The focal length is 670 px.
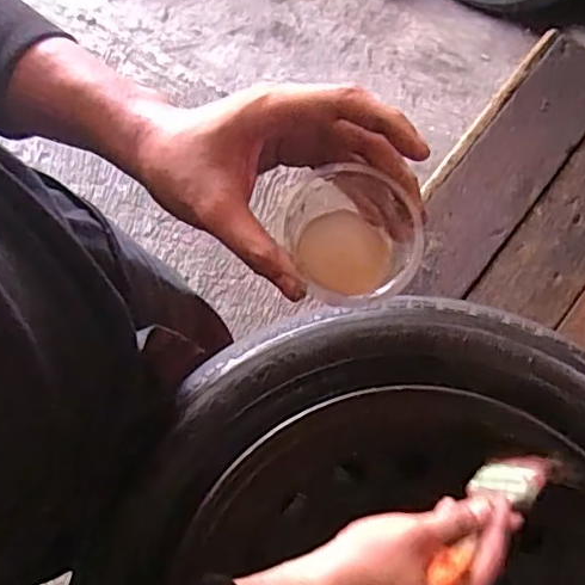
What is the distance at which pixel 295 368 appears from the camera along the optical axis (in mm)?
549

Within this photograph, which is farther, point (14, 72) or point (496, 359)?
point (496, 359)

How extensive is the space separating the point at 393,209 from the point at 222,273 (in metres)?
1.085

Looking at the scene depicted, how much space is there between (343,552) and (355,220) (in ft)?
0.698

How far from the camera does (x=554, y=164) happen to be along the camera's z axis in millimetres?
766

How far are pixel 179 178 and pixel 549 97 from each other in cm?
60.5

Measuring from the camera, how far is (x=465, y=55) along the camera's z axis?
5.392 feet

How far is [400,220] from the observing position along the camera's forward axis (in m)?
0.341

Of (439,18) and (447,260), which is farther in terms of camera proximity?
(439,18)

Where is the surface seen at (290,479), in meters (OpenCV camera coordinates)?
(-0.002, 0.167, 0.596)

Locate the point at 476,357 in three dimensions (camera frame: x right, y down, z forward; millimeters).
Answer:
(152, 54, 549)

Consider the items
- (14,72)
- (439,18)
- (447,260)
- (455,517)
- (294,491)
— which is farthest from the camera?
(439,18)

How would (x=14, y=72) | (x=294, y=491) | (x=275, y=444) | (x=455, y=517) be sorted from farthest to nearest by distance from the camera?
1. (x=294, y=491)
2. (x=275, y=444)
3. (x=455, y=517)
4. (x=14, y=72)

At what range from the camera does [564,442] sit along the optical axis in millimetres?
511

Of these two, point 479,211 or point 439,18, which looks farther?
point 439,18

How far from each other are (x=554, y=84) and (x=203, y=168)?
614 mm

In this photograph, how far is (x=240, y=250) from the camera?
33.0 centimetres

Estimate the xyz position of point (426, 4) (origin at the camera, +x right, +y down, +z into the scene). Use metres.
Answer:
(0.339, -0.727, 1.692)

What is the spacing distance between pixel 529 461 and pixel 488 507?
81mm

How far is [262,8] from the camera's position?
1710 millimetres

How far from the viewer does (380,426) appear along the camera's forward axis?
1.836 feet

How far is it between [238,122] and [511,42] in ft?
4.979

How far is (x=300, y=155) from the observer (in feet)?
1.216
